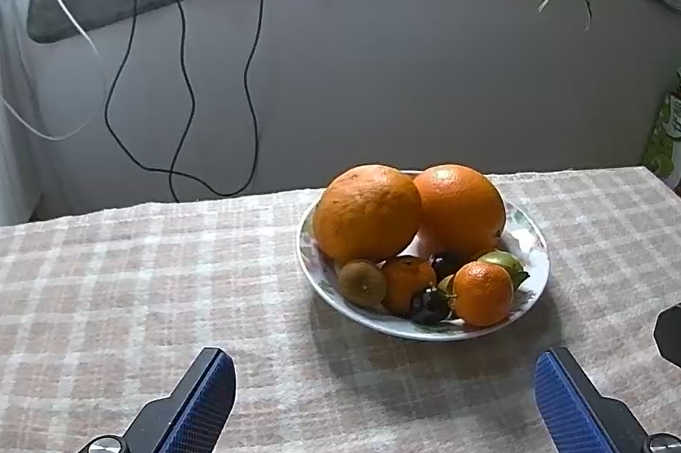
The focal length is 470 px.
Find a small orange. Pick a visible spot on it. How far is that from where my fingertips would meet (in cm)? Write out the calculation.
Where the fingertips would meet: at (385, 350), depth ≈ 13.1 cm
Small orange: at (484, 288), depth ≈ 24.7 cm
Forward = object depth − fingertip depth = 24.7 − 13.1 = 11.6 cm
Right of the fingertips ≈ 5.4 cm
Down from the fingertips ≈ -0.3 cm
Total distance = √(forward² + right² + down²) = √(11.6² + 5.4² + (-0.3)²) = 12.8 cm
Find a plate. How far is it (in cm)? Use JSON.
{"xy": [522, 240], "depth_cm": 33.9}
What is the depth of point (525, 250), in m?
0.33
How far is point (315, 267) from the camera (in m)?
0.30
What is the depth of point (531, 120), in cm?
78.3
